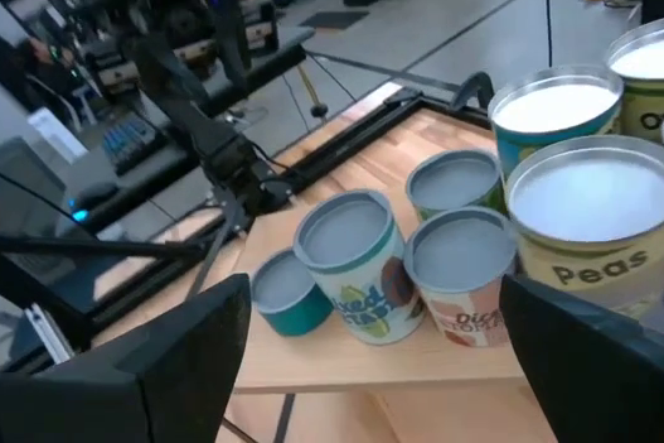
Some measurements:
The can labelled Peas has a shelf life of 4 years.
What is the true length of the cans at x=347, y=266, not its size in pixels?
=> 10.3 cm.
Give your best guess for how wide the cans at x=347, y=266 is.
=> 5.4 cm.
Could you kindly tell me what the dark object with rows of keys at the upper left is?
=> A keyboard
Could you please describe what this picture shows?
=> A robot's dark gripper fingers reach toward a group of food cans on a wooden surface, with a cluttered workspace in the background.
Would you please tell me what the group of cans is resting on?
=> A wooden surface
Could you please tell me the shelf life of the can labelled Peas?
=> 4 years
